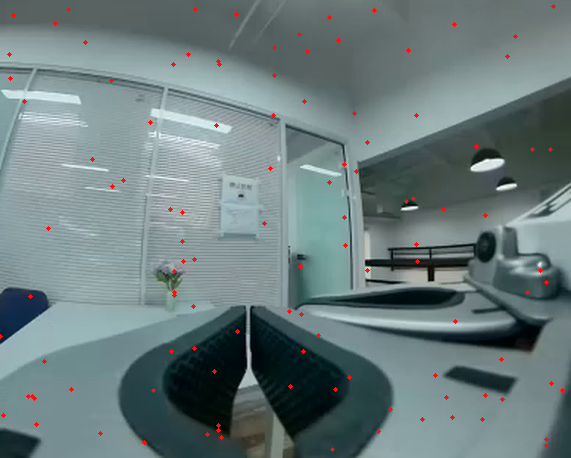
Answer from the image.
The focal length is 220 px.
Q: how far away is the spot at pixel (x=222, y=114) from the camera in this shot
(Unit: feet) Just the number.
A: 5.3
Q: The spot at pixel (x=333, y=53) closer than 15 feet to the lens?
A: Yes
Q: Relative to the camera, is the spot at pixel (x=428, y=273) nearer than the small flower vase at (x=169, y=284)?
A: No
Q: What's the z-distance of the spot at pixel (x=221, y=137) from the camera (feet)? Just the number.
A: 5.3
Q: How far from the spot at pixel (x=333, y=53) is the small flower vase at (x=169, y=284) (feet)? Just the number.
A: 10.4
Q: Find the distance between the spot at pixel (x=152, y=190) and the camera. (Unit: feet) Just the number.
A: 4.3
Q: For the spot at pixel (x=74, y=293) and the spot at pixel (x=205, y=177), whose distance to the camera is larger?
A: spot at pixel (x=205, y=177)
